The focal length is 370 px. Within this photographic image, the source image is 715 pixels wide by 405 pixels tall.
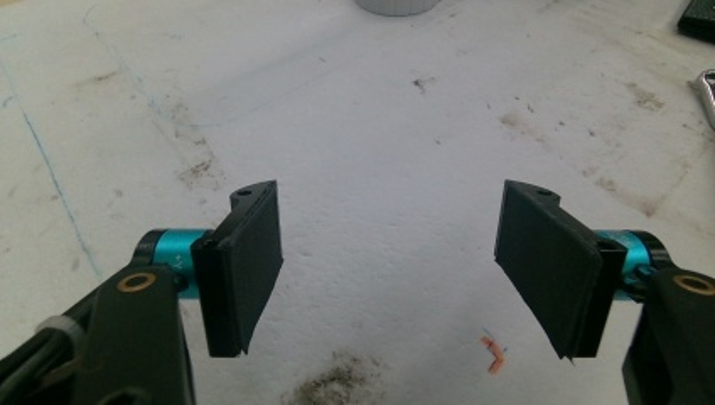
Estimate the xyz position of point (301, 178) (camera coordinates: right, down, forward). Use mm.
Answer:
(-24, -10, 158)

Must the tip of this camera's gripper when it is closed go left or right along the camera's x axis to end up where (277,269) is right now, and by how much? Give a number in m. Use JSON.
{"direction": "left", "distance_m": 0.034}

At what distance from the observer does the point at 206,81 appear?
0.200 m

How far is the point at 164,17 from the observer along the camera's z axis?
24.2 cm

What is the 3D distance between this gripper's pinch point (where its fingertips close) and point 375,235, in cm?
3.0

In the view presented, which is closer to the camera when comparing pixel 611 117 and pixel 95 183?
pixel 95 183

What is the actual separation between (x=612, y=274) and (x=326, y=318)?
0.083m

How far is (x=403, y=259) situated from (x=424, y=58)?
13.1 centimetres

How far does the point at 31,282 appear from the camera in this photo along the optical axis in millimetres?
129

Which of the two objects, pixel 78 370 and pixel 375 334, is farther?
pixel 375 334

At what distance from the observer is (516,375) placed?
4.37 inches

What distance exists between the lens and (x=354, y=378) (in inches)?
4.38

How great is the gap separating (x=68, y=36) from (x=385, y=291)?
0.845ft

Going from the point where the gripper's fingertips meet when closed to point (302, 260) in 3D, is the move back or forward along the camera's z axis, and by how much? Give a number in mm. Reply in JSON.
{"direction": "forward", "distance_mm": 23}

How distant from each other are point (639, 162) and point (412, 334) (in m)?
0.133

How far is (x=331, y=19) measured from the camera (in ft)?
0.780

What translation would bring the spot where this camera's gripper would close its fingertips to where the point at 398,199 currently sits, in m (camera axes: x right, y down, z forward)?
(0.007, -0.007, 0.039)

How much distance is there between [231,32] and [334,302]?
7.46 inches

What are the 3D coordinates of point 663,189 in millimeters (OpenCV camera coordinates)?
(131, -5, 154)

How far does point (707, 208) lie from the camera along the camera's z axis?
14.8 centimetres

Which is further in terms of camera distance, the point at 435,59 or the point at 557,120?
the point at 435,59

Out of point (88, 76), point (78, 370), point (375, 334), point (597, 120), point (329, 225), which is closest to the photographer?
point (78, 370)

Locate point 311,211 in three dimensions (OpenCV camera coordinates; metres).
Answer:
(-0.018, 0.004, 0.147)

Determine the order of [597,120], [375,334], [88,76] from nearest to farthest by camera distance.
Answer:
[375,334], [597,120], [88,76]

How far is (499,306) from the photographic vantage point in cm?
12.4

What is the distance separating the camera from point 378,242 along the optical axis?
0.139 meters

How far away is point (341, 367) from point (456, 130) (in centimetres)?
11.8
